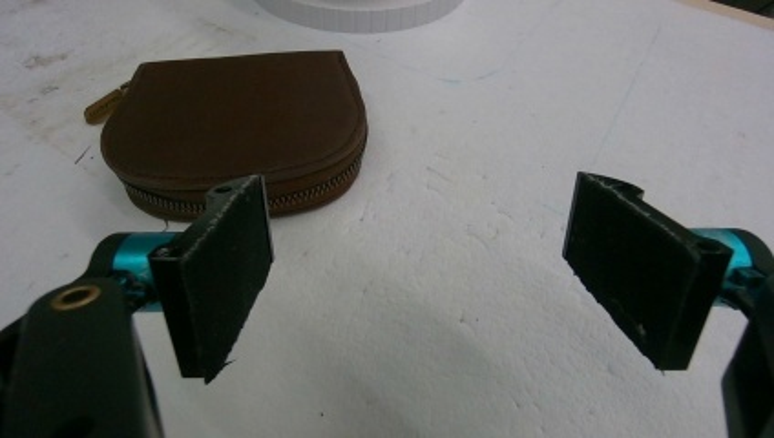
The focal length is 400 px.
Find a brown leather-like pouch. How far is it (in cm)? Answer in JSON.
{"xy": [218, 119], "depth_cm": 16.0}
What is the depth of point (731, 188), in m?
0.188
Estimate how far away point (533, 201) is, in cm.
17.9
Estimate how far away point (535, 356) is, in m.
0.137
